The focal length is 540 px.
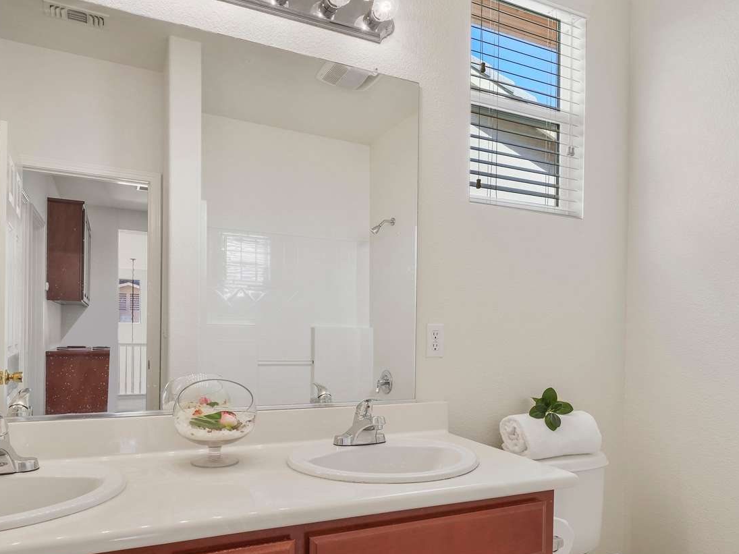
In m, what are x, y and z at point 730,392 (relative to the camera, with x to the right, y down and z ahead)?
(1.27, 0.42, 1.92)

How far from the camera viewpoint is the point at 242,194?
1.62m

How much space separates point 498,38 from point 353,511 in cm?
187

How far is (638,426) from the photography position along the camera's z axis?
2.22 m

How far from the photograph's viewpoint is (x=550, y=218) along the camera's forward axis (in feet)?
7.16

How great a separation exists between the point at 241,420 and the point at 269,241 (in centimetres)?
57

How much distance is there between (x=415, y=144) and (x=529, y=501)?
1200mm

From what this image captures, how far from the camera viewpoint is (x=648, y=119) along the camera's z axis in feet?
7.66

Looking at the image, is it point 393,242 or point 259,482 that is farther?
point 393,242

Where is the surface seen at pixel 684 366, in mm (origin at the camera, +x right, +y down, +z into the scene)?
(1192, 352, 2073)

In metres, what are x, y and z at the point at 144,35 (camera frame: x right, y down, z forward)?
(-0.62, -0.66, 1.54)

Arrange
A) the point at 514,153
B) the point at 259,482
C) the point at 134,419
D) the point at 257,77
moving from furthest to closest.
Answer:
the point at 514,153 → the point at 257,77 → the point at 134,419 → the point at 259,482

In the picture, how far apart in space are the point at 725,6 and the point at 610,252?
0.93 meters

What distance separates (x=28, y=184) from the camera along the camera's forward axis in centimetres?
138

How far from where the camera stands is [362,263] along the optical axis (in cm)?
178

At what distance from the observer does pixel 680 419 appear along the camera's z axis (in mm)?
2066

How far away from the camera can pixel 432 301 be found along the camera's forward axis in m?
1.88

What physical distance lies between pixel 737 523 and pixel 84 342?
2.19 meters

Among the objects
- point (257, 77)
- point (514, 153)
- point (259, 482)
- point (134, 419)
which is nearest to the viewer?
point (259, 482)

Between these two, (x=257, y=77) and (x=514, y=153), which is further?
(x=514, y=153)

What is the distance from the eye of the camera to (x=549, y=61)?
233 centimetres

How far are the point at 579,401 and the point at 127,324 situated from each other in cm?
173
